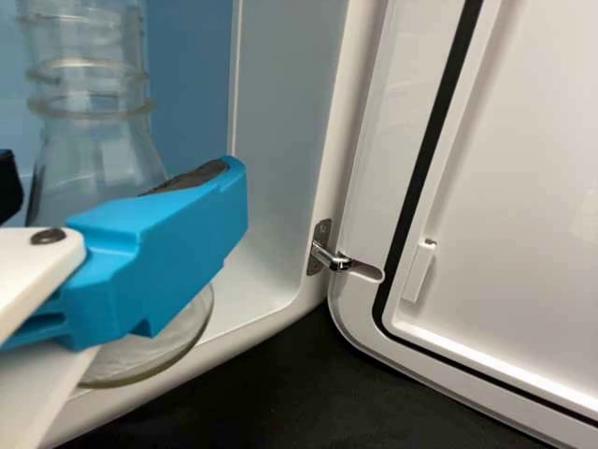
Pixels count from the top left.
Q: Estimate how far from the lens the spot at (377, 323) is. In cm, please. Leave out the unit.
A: 22.1
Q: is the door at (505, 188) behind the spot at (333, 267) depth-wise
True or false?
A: False
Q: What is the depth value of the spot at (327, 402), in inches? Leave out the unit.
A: 8.3
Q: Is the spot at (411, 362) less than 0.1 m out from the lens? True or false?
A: False
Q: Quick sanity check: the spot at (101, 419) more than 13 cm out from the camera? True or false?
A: True
